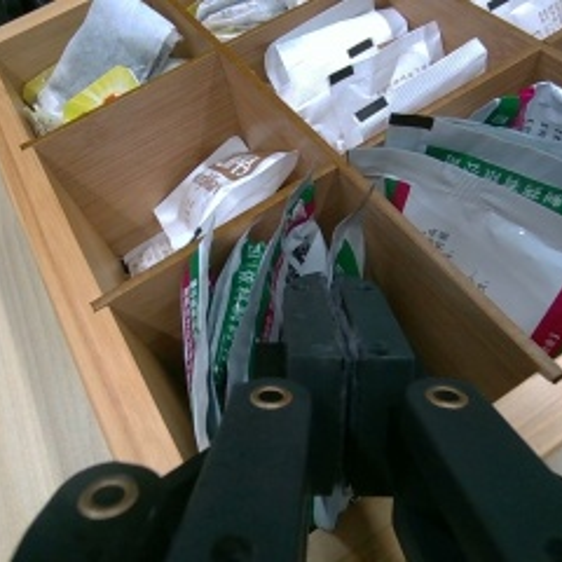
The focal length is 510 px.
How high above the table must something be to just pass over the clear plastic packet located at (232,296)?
about 80 mm
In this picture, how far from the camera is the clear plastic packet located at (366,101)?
about 162 mm
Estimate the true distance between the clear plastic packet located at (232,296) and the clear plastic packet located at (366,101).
about 88 mm
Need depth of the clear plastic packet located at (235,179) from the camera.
about 156 mm
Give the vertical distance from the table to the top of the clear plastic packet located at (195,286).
about 79 mm
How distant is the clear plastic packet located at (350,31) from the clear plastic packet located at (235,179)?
about 74 mm
